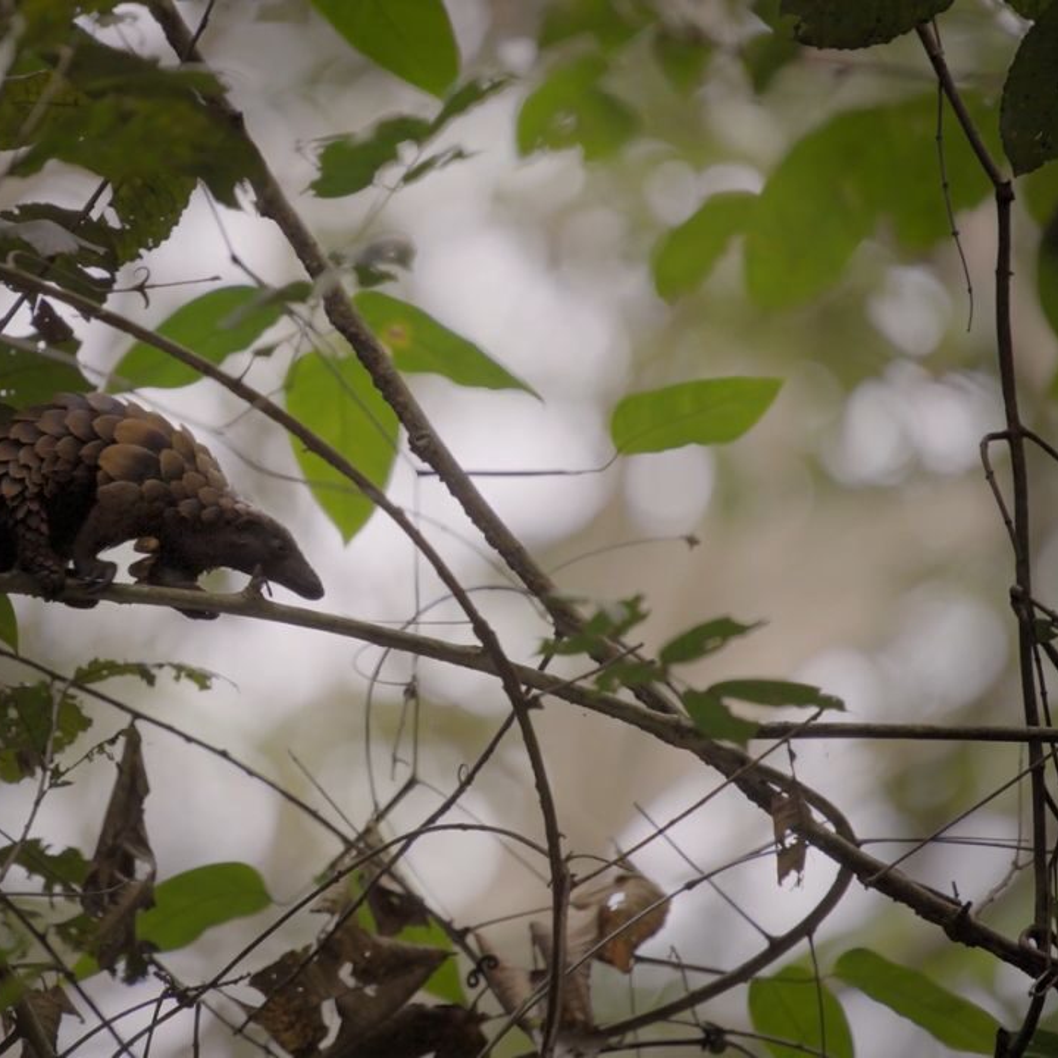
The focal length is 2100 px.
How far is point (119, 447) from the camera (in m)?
2.08
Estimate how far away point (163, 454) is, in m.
2.11
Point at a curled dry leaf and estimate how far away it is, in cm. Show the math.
Pixel: (124, 866)
Edge pixels: (125, 979), (131, 725)
Size in the image = sqrt((131 - 125)**2 + (979 - 725)**2) = 254 px
Physical size ~ 22.0 cm
Depth = focal length * physical size / size in the image = 2100 * 22.0 / 254 = 181.9 cm
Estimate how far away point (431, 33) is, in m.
1.98
